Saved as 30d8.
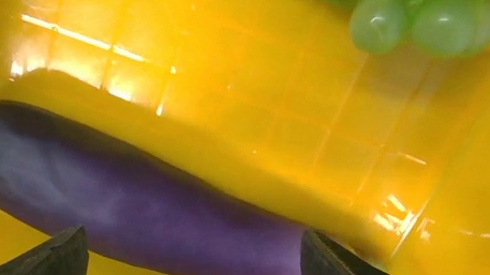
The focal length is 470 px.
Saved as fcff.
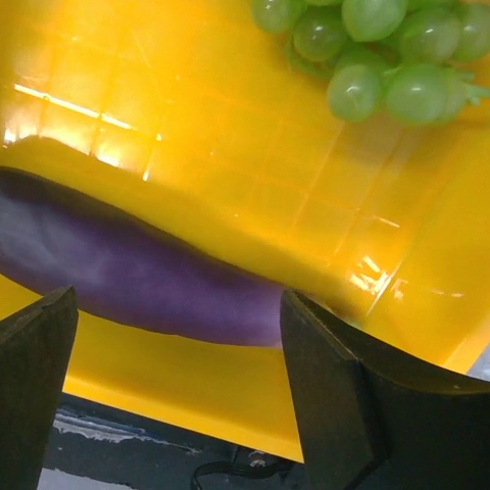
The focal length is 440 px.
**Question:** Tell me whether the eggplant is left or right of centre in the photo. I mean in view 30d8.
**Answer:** left

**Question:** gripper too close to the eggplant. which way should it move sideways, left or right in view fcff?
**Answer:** right

